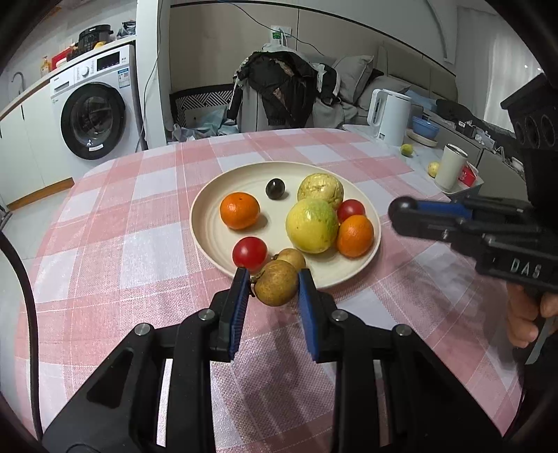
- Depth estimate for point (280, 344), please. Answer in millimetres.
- The depth is 177mm.
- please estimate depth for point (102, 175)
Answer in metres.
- I'd estimate 0.401m.
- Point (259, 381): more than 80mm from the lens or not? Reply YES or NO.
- YES.
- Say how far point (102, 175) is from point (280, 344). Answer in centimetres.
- Close to 53.8cm.
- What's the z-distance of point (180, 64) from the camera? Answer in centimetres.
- The depth is 141.0cm.
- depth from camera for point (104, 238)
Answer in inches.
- The depth is 10.1in.
